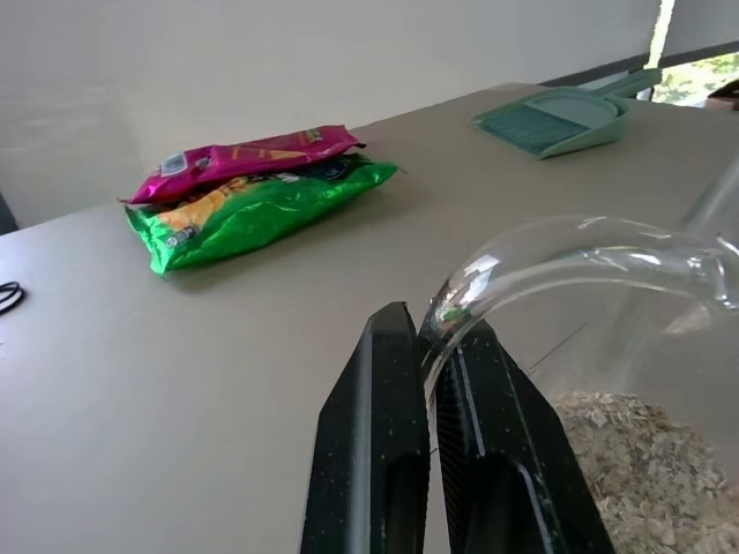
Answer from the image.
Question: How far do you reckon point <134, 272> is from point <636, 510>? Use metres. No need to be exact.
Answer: Close to 0.33m.

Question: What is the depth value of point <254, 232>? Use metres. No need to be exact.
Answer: 0.34m.

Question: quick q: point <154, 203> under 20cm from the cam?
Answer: No.

